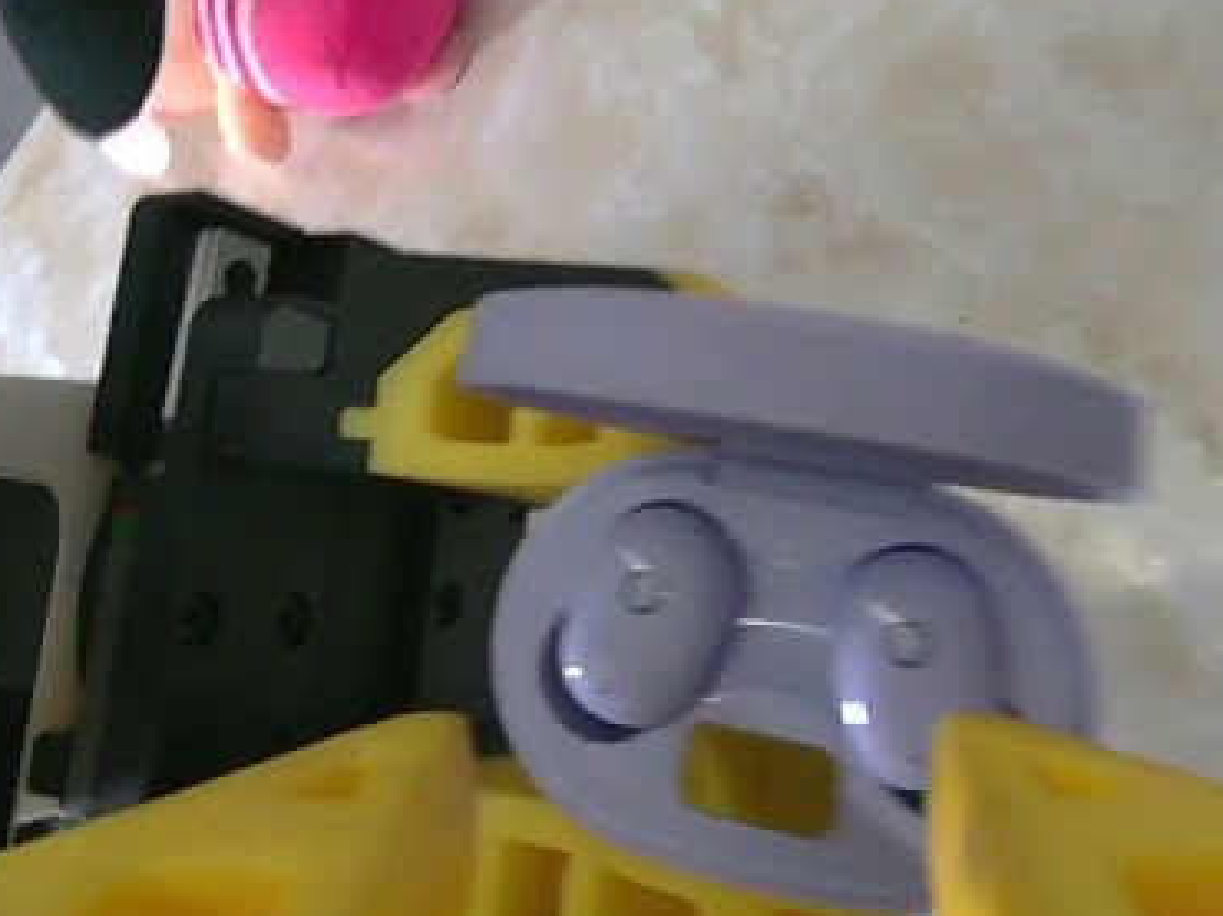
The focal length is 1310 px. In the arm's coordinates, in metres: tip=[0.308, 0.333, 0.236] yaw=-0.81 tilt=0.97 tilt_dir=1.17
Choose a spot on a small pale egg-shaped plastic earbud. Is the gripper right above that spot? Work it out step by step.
Small pale egg-shaped plastic earbud: pixel (646, 629)
Spot straight below the gripper: (870, 791)
Error right in the image: about -0.018 m
Error up in the image: about 0.014 m
Image right, in the arm's axes = (cos(yaw), sin(yaw)) = (cos(-0.81), sin(-0.81)) = (0.689, -0.724)
Image up, in the arm's axes = (-sin(yaw), cos(yaw)) = (0.724, 0.689)
Move = error right * image right + error up * image up = -0.018 * (0.689, -0.724) + 0.014 * (0.724, 0.689) = (-0.002, 0.023) m
Target = tip + move = (0.308, 0.333) + (-0.002, 0.023) = (0.306, 0.356) m
Distance to move = sqrt((-0.002)^2 + 0.023^2) = 0.023 m
Lined up (within 0.02 m)? 0.023 >= 0.02, so no
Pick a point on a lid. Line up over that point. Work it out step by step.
Lid: pixel (897, 405)
Spot straight below the gripper: (870, 791)
Error right in the image: about 0.018 m
Error up in the image: about 0.024 m
Image right, in the arm's axes = (cos(yaw), sin(yaw)) = (cos(-0.81), sin(-0.81)) = (0.689, -0.724)
Image up, in the arm's axes = (-sin(yaw), cos(yaw)) = (0.724, 0.689)
Move = error right * image right + error up * image up = 0.018 * (0.689, -0.724) + 0.024 * (0.724, 0.689) = (0.030, 0.004) m
Target = tip + move = (0.308, 0.333) + (0.030, 0.004) = (0.338, 0.337) m
Distance to move = sqrt(0.030^2 + 0.004^2) = 0.030 m
Already lined up (within 0.02 m)? 0.030 >= 0.02, so no
